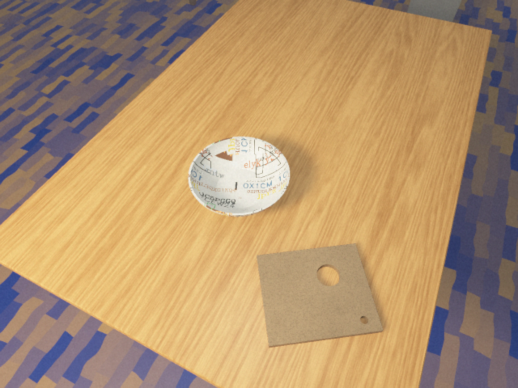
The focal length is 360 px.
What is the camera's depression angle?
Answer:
About 54 degrees
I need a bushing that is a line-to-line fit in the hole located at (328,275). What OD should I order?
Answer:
About 1.4 inches
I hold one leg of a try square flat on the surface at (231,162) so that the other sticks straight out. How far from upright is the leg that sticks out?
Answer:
About 37 degrees
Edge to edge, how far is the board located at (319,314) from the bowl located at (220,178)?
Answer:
About 2.5 inches
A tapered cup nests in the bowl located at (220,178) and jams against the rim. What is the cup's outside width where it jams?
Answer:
About 6.5 inches
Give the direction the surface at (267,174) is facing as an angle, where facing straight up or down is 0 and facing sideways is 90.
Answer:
About 37 degrees
